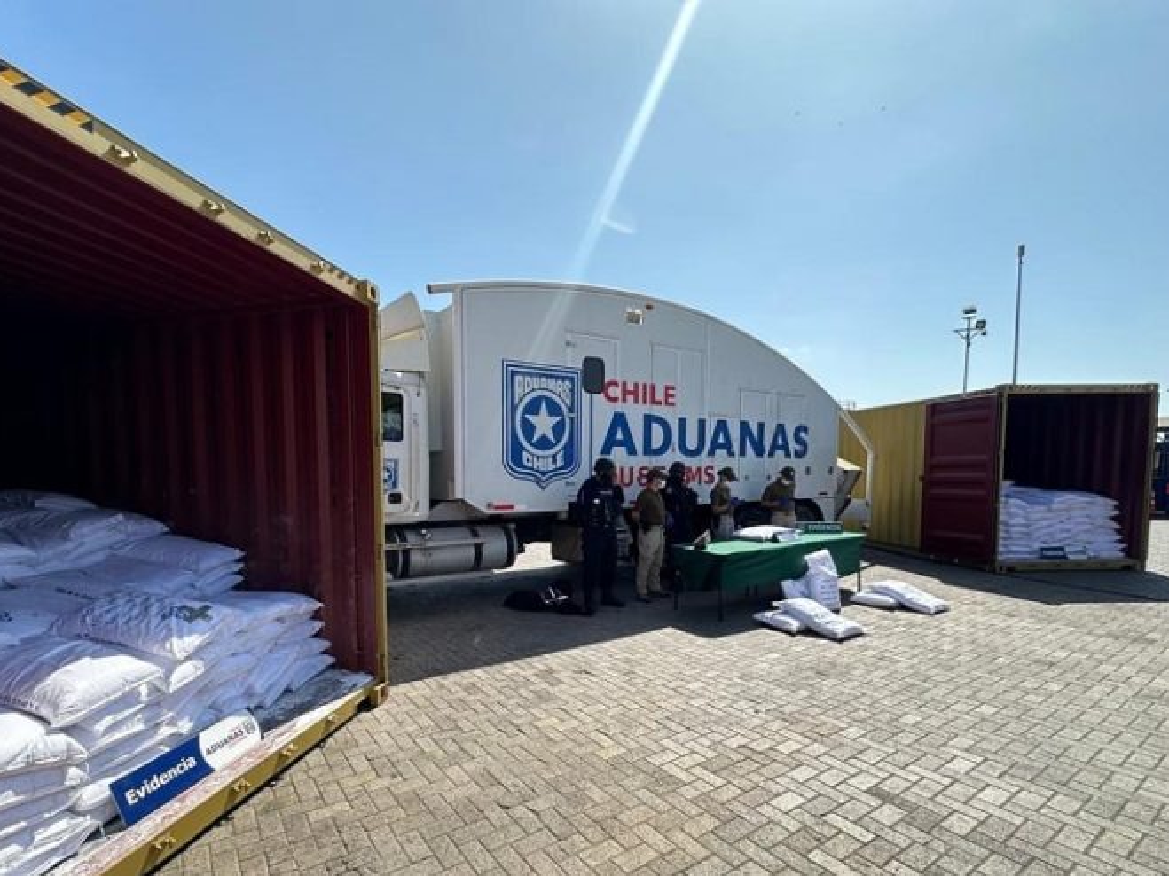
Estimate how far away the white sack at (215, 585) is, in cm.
410.2
